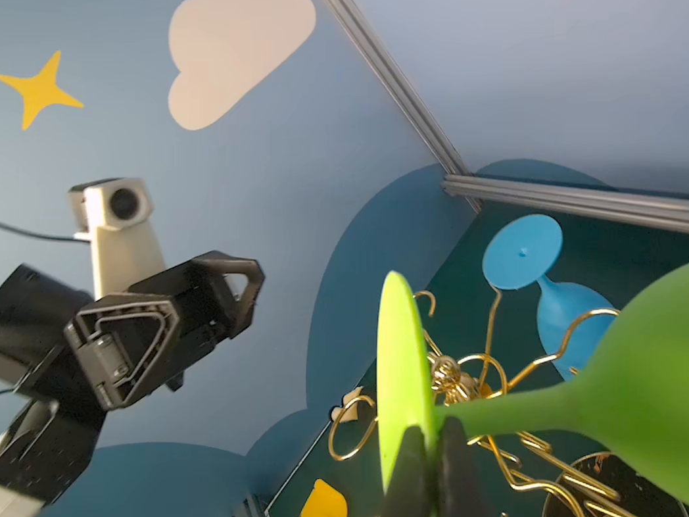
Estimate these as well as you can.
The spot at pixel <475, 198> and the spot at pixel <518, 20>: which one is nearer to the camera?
the spot at pixel <518, 20>
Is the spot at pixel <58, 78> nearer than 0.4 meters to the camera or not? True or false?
false
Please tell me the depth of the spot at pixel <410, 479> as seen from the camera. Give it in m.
0.085 meters
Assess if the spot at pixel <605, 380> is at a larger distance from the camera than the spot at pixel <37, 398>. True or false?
false
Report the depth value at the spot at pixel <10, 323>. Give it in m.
0.359 meters
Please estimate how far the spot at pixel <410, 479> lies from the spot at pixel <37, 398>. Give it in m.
0.386 meters
